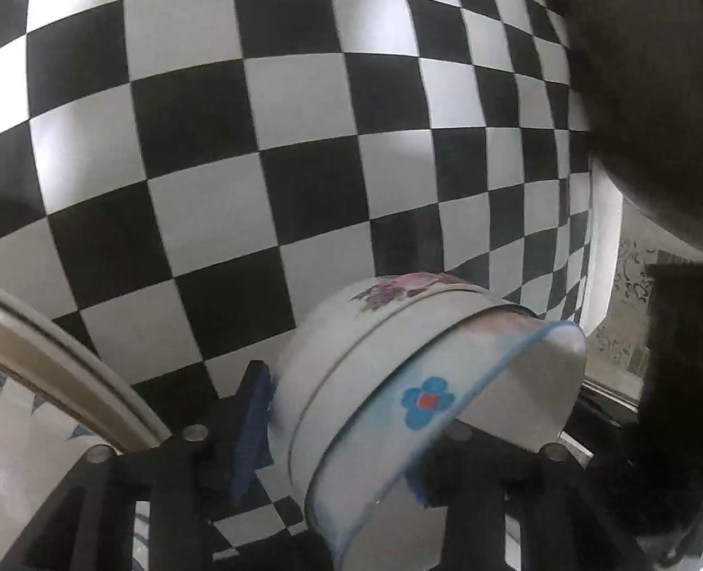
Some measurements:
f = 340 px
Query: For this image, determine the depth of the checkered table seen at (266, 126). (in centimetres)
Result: approximately 11.3 centimetres
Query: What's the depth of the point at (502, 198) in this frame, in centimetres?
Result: approximately 19.2 centimetres
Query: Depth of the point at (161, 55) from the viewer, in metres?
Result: approximately 0.084 metres
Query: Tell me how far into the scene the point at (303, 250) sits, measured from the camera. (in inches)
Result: approximately 5.4 inches
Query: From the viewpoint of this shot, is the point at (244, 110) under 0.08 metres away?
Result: no
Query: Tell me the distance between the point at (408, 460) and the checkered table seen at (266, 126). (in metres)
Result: approximately 0.118 metres
